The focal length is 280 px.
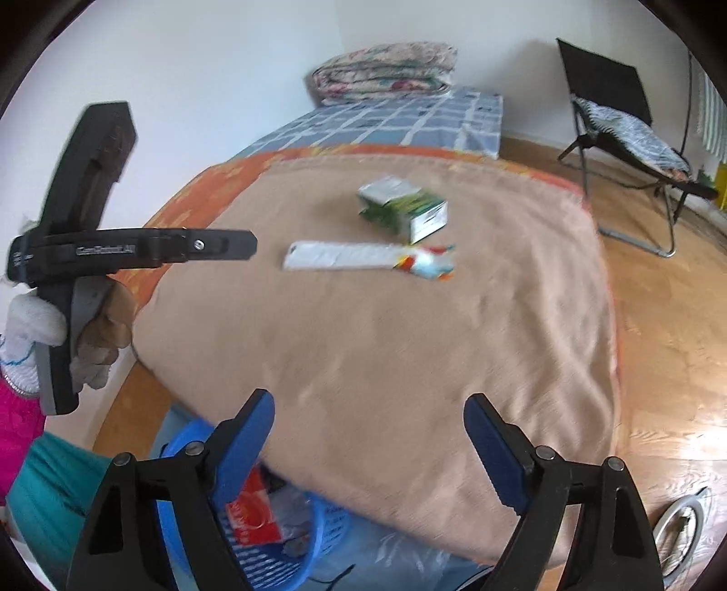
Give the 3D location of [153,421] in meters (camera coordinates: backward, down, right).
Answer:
(-0.616, 0.315, -0.625)

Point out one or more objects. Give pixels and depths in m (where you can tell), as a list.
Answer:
- tan blanket (386,341): 0.263 m
- folded quilt (386,68)
- blue basket (300,532): 0.383 m
- long white wrapper (359,257): 0.319 m
- green carton (405,212): 0.301 m
- red packet (252,514): 0.347 m

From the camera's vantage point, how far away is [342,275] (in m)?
0.320

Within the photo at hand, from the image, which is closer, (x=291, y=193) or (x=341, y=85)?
(x=291, y=193)

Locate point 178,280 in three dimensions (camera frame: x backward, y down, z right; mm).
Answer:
(-384, -57, -303)

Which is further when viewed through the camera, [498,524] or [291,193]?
[291,193]

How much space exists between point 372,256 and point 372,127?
28.42 inches

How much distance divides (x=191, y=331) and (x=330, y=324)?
0.196m

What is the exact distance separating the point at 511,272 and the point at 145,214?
1.040 meters

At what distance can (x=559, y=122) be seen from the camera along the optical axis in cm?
105.9

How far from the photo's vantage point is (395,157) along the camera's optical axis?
0.482 metres

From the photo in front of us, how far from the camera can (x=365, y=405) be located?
23.2cm

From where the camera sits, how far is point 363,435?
8.58 inches

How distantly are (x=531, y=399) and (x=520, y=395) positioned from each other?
0.040ft

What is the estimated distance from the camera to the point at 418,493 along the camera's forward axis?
0.186 metres

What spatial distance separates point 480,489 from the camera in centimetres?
17.8

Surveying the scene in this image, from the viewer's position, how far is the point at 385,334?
0.878ft

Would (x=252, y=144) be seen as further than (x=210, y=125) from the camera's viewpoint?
Yes
